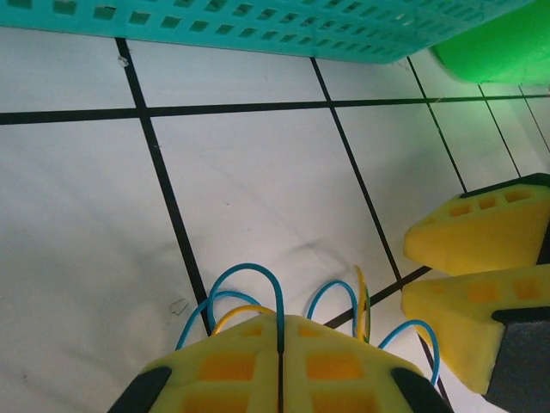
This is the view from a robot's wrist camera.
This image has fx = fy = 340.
Range to the surface at (136,212)?
roughly 112 millimetres
How far off is the surface at (358,114) from whoever took this picture?
roughly 193 millimetres
I want to know how far the surface at (546,299) is from the camera.
roughly 99 millimetres
Is the surface at (515,134) further away from the camera than the surface at (429,148)? True or false?
true
dist the surface at (546,299) to the surface at (50,302)?
roughly 142 millimetres
